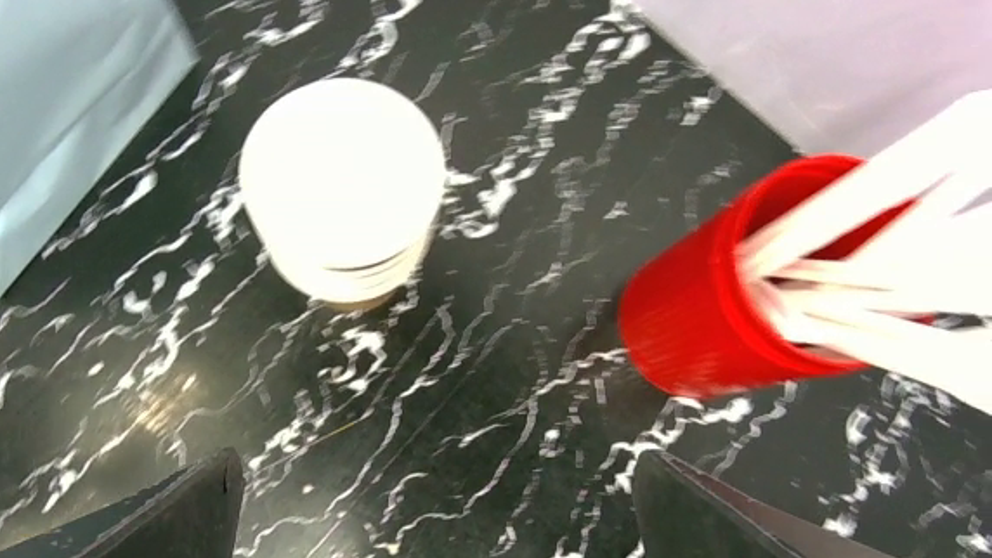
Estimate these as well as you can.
When the gripper slides sideways to push the red cup located at <698, 337>, which side of the gripper leads, right or left, from the camera's view?
Options: left | right
-> right
To hold on to the white paper bag located at <30, 59> for as long as possible while panning, which way should the camera go, left or right?
Options: right | left
-> left
If a vertical crop line were drawn between the red cup located at <698, 337> and the top cup located at <342, 160>, which side, left or right, should you keep to retain the red cup located at <698, 337>?
Options: right | left
-> right
If the white paper bag located at <30, 59> is the target, which direction of camera turn would worsen the aim, right or left?
Options: left | right
-> right
In a y-up frame laid over the photo, is the y component of the offset vector from the top cup located at <342, 160> toward the red cup located at <698, 337> negative or positive?
Options: positive | negative
-> negative
